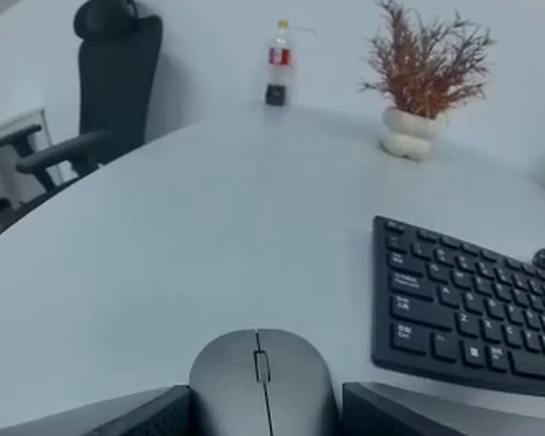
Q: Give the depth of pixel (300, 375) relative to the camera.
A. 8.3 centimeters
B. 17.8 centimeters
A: A
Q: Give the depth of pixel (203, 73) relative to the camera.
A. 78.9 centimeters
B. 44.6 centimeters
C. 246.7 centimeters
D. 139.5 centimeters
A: A
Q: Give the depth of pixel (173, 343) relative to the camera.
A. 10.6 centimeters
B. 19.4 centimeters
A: A
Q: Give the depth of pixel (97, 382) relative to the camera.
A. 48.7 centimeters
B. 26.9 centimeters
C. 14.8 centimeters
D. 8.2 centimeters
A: D
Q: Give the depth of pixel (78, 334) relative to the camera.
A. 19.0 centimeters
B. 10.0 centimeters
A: B
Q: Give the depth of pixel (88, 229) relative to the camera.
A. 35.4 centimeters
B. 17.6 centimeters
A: B
